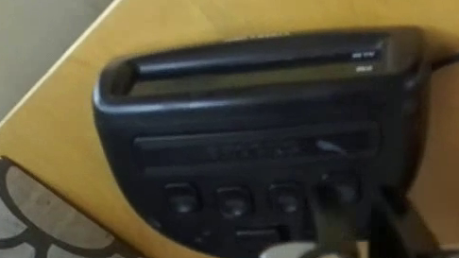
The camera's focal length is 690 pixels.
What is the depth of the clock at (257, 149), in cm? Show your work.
Real span ≈ 9.1 cm
Opposite edges: (110, 167), (425, 129)
Apparent span = √((425 - 110)² + (167 - 129)²) = 317 px
Distance = focal length × real span / apparent span = 690 × 9.1 / 317 = 19.8 cm
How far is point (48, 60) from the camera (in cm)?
66.8
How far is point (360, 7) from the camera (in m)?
0.219
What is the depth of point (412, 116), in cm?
18.6
